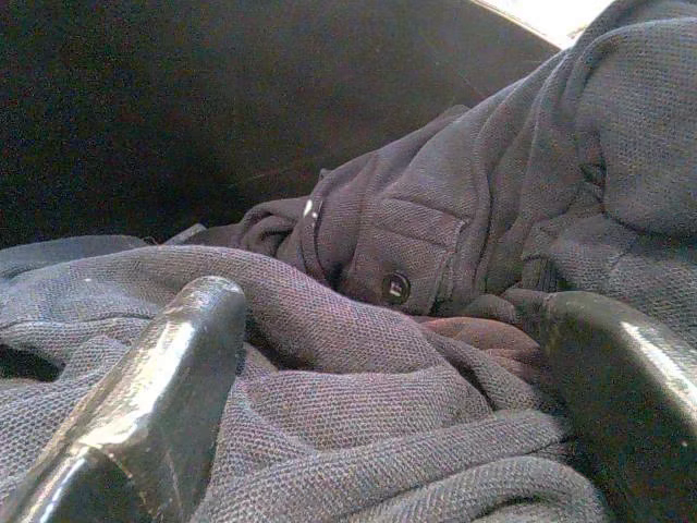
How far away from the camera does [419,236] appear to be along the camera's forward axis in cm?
15.1

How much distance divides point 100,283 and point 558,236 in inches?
4.80

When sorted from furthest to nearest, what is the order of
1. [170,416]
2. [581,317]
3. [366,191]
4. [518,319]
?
[366,191] > [518,319] > [581,317] > [170,416]

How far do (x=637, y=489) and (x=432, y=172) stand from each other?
0.358ft

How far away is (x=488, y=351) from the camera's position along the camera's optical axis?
11.3cm

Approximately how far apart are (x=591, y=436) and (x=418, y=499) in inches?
1.46

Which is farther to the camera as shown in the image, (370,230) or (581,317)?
(370,230)

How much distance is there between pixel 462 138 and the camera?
0.505ft

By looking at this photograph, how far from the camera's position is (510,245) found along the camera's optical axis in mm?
136

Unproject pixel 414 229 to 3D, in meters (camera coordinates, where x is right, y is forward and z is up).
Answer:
(0.021, 0.152, 0.011)

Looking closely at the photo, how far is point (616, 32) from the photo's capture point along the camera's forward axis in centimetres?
9.5

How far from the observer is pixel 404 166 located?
168mm

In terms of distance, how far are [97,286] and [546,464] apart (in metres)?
0.112

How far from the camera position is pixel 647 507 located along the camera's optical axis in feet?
0.220

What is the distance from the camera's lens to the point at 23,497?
0.050 metres

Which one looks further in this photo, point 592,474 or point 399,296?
point 399,296

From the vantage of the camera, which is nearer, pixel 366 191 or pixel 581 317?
pixel 581 317

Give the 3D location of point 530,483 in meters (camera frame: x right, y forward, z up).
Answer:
(0.029, 0.071, -0.036)

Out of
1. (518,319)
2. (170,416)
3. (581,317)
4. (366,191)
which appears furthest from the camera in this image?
(366,191)

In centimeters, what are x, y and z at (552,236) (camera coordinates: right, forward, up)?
(5.6, 12.3, 0.7)

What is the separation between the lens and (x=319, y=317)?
107 mm

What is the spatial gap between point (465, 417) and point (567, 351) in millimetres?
25

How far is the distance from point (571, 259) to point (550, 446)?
4.4 centimetres
